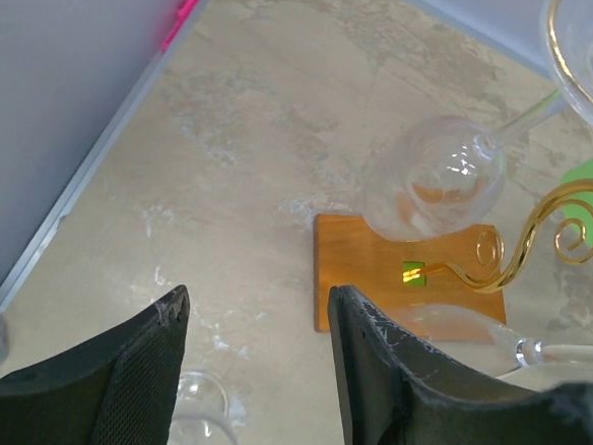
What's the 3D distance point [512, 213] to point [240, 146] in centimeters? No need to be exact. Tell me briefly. Somewhere around 34 cm.
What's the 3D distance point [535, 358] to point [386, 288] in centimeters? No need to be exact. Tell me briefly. Somewhere around 20 cm.
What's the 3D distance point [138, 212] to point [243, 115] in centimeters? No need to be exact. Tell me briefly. Somewhere around 16 cm.
